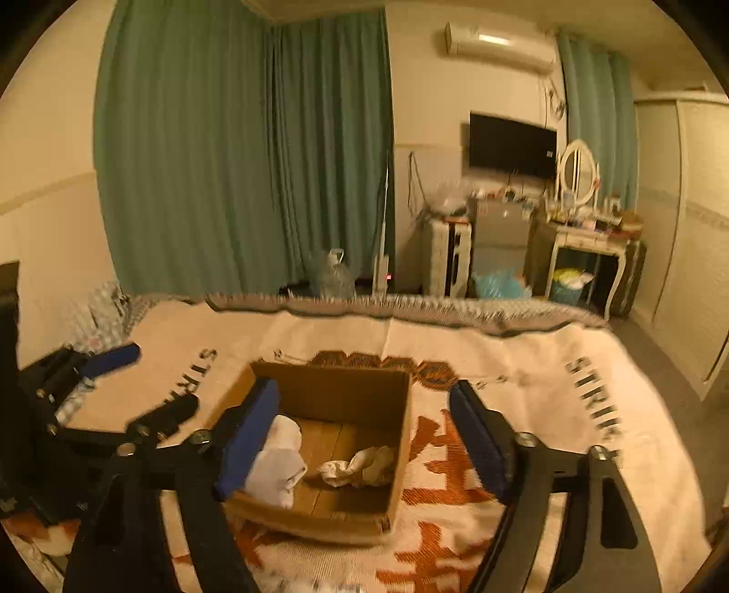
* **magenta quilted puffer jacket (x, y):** can't see any magenta quilted puffer jacket
* **dressing table (x, y):** (x=587, y=246)
* **cream blanket pixel:** (x=523, y=378)
* **nearer the camera, the white knit sock seen at (x=278, y=465) or pixel (x=140, y=277):** white knit sock seen at (x=278, y=465)
* **distance from camera to pixel (x=254, y=503) (centimeters):** 18.4
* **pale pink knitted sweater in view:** no
* **pixel of the open cardboard box:** (x=337, y=388)
